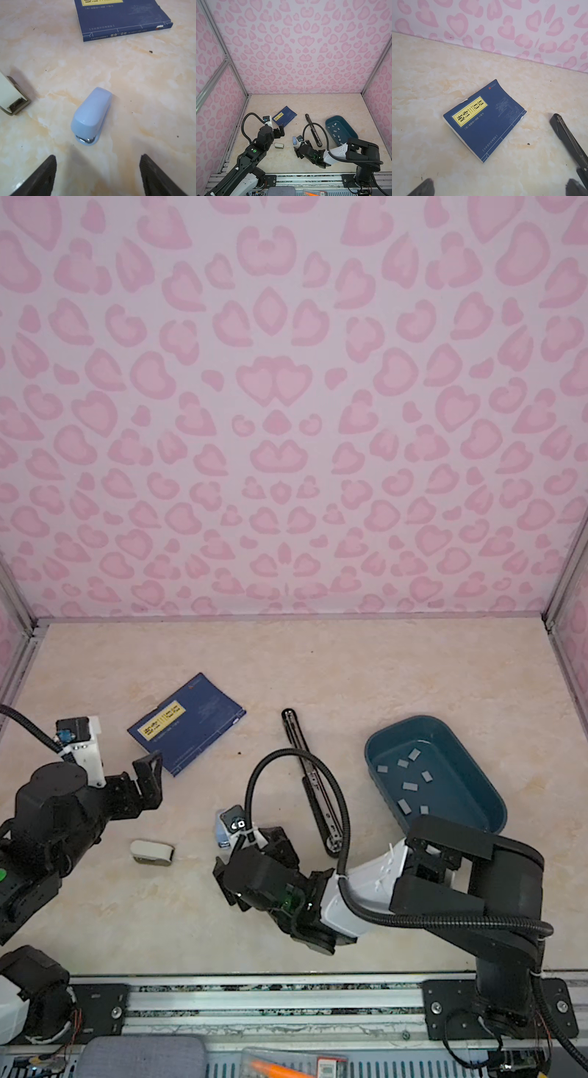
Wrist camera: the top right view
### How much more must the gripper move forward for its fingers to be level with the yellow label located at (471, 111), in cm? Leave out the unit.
22.9

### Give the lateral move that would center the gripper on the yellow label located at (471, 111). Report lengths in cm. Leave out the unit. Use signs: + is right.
-6.3

